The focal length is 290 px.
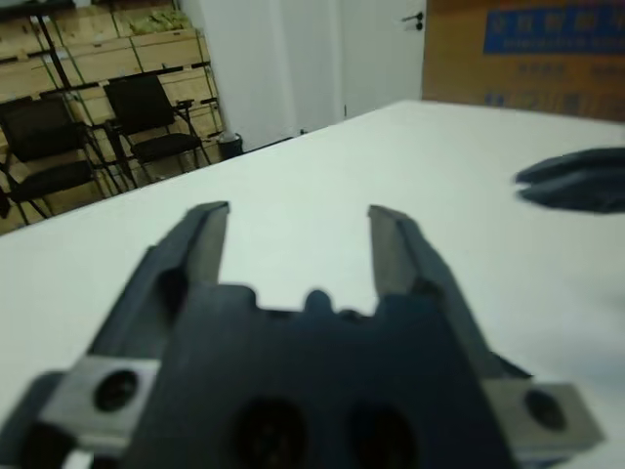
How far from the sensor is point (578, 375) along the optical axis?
17.4cm

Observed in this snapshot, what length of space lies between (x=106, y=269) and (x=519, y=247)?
0.438 metres

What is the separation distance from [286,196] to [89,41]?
2609 millimetres

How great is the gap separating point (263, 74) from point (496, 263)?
106.51 inches

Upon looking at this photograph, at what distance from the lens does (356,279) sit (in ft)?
0.884

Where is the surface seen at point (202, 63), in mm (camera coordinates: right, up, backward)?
(-788, 1465, -2449)

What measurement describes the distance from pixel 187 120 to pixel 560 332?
8.813 ft

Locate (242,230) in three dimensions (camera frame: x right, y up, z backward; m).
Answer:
(-0.067, 0.008, -0.367)

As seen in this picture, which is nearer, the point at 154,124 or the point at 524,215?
the point at 524,215

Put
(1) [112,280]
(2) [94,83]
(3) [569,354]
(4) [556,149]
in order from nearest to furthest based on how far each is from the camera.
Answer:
(3) [569,354] → (1) [112,280] → (4) [556,149] → (2) [94,83]

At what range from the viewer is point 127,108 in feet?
6.751

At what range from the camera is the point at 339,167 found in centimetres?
50.6

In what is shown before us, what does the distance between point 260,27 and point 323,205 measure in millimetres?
2581

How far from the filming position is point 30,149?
184.6cm

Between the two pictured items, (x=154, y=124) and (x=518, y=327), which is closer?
(x=518, y=327)

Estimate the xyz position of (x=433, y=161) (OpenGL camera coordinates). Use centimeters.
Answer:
(22.9, 12.4, -48.0)

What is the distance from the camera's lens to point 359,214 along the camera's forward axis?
0.367 metres

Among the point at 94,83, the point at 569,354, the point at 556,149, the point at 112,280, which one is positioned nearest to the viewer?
the point at 569,354

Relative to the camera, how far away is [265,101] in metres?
2.615

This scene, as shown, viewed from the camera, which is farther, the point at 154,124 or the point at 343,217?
the point at 154,124

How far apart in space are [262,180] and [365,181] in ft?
0.575

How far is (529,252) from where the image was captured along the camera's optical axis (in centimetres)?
27.1

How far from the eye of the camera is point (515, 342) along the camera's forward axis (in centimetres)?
19.9
